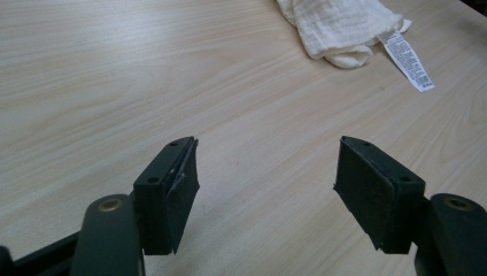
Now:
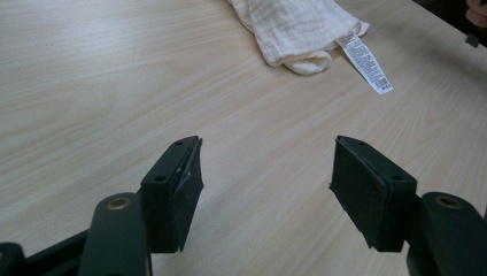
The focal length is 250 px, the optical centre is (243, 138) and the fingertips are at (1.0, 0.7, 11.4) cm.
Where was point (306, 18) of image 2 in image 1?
[350, 13]
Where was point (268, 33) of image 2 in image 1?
[311, 26]
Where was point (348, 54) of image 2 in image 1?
[389, 50]
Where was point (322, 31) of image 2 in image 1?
[364, 26]
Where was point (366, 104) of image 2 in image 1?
[405, 100]
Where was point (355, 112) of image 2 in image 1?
[395, 107]
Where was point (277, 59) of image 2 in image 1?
[319, 51]
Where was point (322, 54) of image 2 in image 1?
[363, 49]
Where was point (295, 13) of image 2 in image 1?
[340, 7]
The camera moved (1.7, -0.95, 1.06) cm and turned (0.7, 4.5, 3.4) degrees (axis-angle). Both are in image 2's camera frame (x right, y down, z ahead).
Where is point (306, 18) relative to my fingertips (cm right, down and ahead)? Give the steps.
In image 1: (350, 13)
Lens distortion: small
Without the rotation = (350, 13) rotated by (-0.7, -4.5, -3.4) degrees = (320, 15)
Shift in x = 320 − 306 = 14 px
Pixels from centre = 320 − 243 = 77 px
Depth = (focal length × move right − pixels from centre × move ahead) / shift = (250 × 1.7 − 77 × 1.06) / 14 = (425 − 81.62) / 14 = 343.38 / 14 = 24.5 cm
Right of the camera = (x − centre x) × depth / focal length = (306 − 243) × 24.5 / 250 = 6.2 cm
Down from the camera = (y − centre y) × depth / focal length = (18 − 138) × 24.5 / 250 = -11.8 cm
Offset = (right, down, depth) − fingertips = (6.2, -11.8, 24.5) − (1.0, 0.7, 11.4) = (5.2, -12.5, 13.1) cm
If I closed now, would that point be between the fingertips? no
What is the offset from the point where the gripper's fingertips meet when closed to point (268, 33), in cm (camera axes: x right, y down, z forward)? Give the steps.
In image 1: (311, 26)
Lens distortion: small
Without the rotation = (311, 26) rotated by (-0.7, -4.5, -3.4) degrees = (284, 28)
Shift in x = 284 − 268 = 16 px
Pixels from centre = 284 − 243 = 41 px
Depth = (focal length × move right − pixels from centre × move ahead) / shift = (250 × 1.7 − 41 × 1.06) / 16 = (425 − 43.46) / 16 = 381.54 / 16 = 23.8 cm
Right of the camera = (x − centre x) × depth / focal length = (268 − 243) × 23.8 / 250 = 2.4 cm
Down from the camera = (y − centre y) × depth / focal length = (33 − 138) × 23.8 / 250 = -10.0 cm
Offset = (right, down, depth) − fingertips = (2.4, -10.0, 23.8) − (1.0, 0.7, 11.4) = (1.4, -10.7, 12.4) cm
If I closed now, would that point be between the fingertips? no
